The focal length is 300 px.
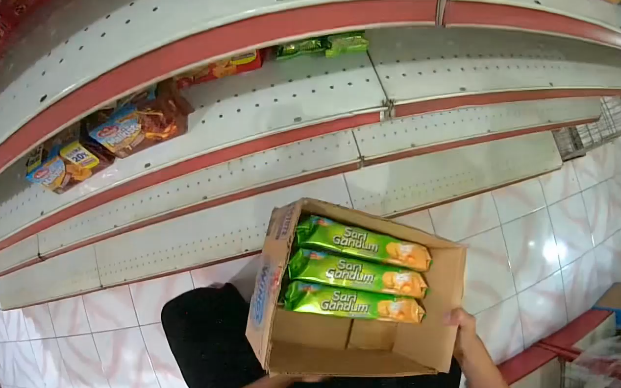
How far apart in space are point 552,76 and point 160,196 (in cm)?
81.9

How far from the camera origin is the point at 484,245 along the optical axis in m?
0.991

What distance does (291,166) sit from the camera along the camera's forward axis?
0.606 m

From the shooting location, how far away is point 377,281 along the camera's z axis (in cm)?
38.7

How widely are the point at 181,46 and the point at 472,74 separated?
0.399 m

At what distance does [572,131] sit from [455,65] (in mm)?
1236

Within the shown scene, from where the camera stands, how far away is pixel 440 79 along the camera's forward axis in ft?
1.250

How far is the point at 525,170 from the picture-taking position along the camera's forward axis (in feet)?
2.925

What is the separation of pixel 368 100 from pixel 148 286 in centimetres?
102.0

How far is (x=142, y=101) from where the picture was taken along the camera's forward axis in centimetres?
30.0

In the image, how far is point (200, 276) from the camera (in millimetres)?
982

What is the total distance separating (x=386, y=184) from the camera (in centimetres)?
87.3

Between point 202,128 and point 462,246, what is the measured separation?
1.280ft

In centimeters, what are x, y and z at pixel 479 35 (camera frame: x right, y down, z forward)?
(27.2, -27.0, 39.0)

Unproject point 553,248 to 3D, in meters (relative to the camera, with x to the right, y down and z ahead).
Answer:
(1.081, 0.224, 1.007)

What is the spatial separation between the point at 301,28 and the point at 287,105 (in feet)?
0.612

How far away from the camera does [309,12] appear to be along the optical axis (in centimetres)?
18.3

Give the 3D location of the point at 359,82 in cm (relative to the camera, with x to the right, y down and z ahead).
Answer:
(6.5, -15.1, 38.3)
